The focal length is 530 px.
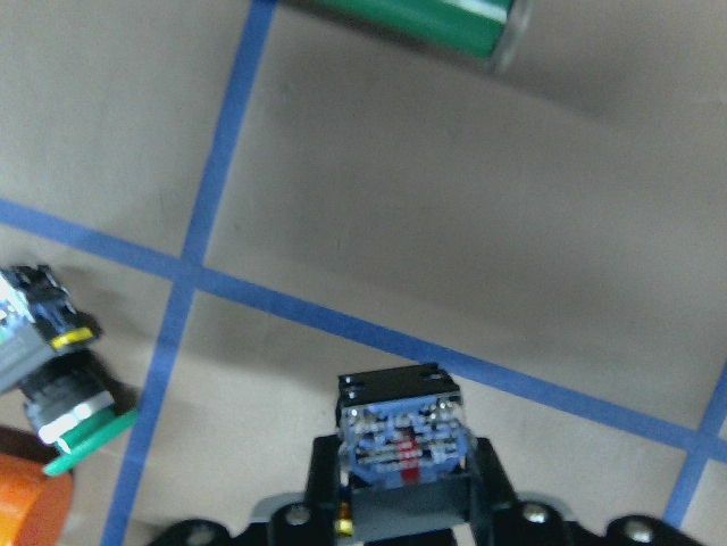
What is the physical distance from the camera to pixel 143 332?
225 mm

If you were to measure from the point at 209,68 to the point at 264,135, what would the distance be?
0.034 m

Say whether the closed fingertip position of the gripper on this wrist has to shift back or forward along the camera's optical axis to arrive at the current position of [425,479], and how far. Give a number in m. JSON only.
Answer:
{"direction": "back", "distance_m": 0.024}

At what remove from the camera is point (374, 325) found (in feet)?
0.739

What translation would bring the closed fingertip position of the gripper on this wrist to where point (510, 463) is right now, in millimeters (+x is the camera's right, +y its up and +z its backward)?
(51, -26, -72)

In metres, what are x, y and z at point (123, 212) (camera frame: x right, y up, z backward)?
(-0.102, 0.025, -0.219)

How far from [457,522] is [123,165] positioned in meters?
0.184

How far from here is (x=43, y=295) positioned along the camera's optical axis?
0.209 meters

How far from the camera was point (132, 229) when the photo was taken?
0.220 m

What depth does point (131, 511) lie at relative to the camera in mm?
233

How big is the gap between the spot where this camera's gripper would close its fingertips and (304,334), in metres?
0.082

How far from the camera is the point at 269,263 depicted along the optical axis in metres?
0.222

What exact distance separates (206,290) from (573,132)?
0.167 m

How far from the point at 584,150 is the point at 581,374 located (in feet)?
0.314

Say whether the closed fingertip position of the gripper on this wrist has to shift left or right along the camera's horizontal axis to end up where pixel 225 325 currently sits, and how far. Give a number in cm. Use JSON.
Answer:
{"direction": "left", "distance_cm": 7.3}

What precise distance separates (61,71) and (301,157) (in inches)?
4.06

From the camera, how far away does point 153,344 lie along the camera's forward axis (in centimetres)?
22.5

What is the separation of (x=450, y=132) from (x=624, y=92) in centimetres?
7.4

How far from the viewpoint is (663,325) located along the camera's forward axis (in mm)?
227

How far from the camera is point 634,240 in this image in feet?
0.731

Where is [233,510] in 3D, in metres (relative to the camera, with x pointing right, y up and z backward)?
(-0.060, -0.106, -0.233)

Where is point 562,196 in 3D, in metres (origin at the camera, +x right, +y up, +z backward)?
(0.082, 0.032, -0.220)
